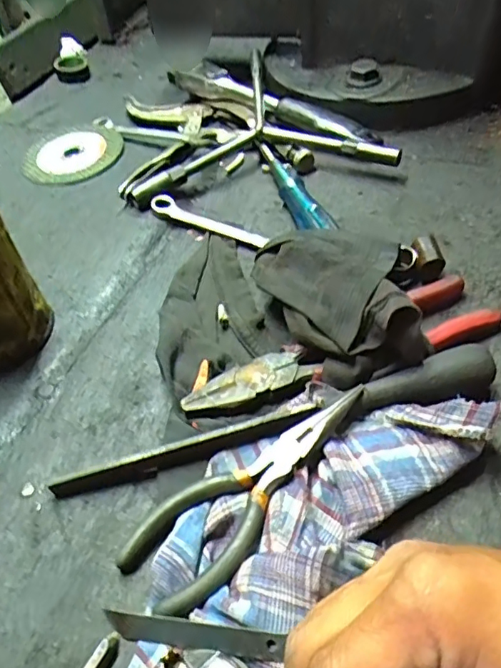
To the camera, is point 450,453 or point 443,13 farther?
point 443,13

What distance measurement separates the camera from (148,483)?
0.288 m

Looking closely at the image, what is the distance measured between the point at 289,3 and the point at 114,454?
47.5 centimetres

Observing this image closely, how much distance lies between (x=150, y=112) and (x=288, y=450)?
44.9 centimetres

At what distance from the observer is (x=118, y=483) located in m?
0.291

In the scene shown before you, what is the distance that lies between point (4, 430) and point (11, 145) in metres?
0.373

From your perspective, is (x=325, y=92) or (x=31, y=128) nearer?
(x=325, y=92)

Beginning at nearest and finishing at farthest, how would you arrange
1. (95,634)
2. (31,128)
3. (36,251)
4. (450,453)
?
(95,634) < (450,453) < (36,251) < (31,128)

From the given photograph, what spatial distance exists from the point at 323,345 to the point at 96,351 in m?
0.155

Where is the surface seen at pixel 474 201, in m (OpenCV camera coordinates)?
(0.175, -0.102, 0.429)

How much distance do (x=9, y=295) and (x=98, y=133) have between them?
0.987 feet

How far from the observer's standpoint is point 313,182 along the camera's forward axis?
475 millimetres

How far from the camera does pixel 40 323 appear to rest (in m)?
0.363

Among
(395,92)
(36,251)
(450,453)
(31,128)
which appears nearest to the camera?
(450,453)

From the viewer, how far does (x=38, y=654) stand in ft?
0.768

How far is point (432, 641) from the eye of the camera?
154mm

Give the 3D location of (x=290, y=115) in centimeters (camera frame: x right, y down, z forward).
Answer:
(3.8, -20.5, 52.8)

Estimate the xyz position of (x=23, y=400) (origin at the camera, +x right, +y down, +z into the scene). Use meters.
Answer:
(-0.144, 0.042, 0.335)

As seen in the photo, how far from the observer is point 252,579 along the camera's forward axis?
0.233 meters

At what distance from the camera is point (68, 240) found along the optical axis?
45.2cm

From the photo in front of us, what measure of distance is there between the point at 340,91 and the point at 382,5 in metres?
0.081

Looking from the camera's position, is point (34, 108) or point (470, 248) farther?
point (34, 108)

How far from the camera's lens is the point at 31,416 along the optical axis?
12.85 inches
